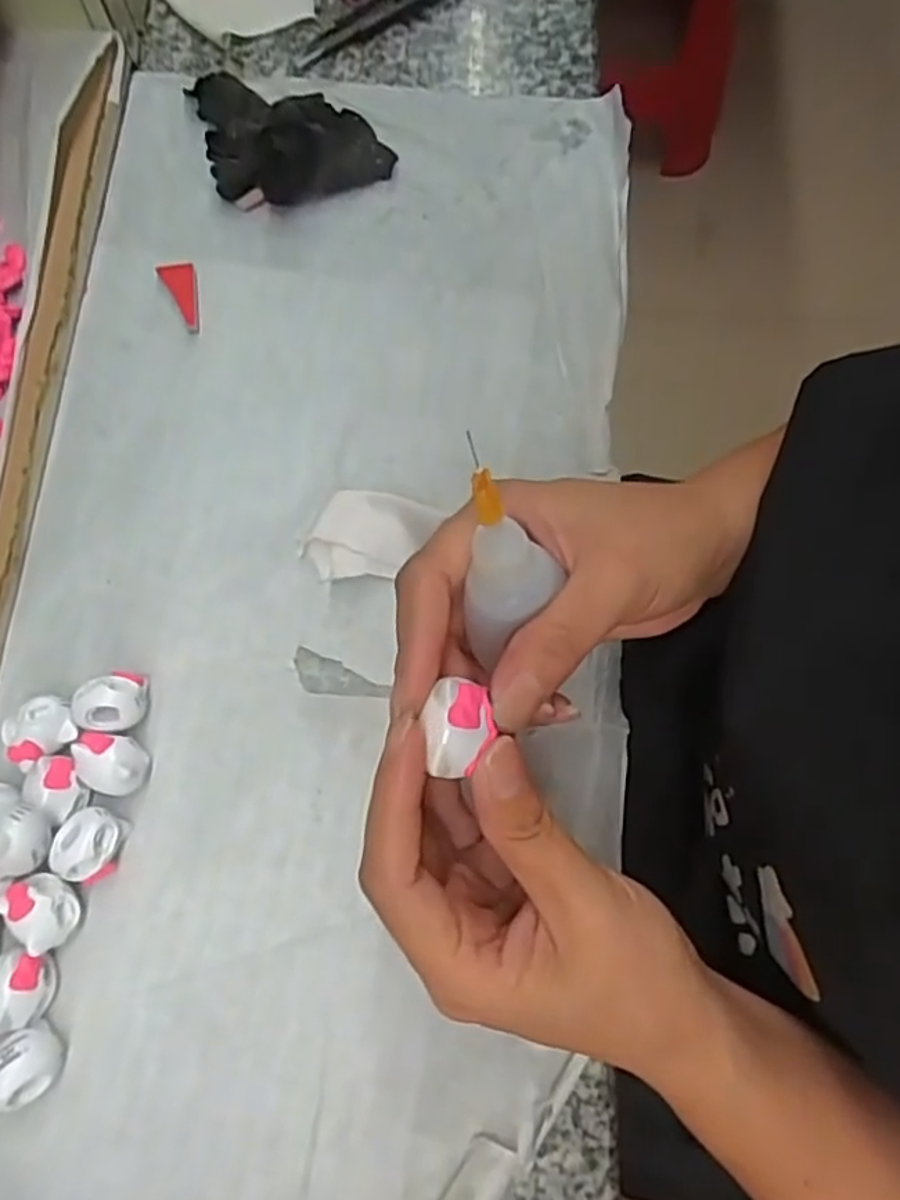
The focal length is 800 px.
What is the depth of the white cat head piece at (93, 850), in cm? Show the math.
Endpoints: (103, 807), (72, 883)
Real size ≈ 2.9 cm
Size in the image = √((103 − 72)² + (883 − 807)²) = 82 px
Distance = focal length × real size ÷ size in the image = 800 × 2.9 ÷ 82 = 28.3 cm
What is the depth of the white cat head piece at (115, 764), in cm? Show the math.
Endpoints: (74, 764), (151, 764)
Real size ≈ 2.8 cm
Size in the image = 151 − 74 = 77 px
Distance = focal length × real size ÷ size in the image = 800 × 2.8 ÷ 77 = 29.1 cm
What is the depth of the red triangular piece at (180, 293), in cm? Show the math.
Endpoints: (160, 265), (198, 332)
Real size ≈ 3.4 cm
Size in the image = √((198 − 160)² + (332 − 265)²) = 77 px
Distance = focal length × real size ÷ size in the image = 800 × 3.4 ÷ 77 = 35.3 cm
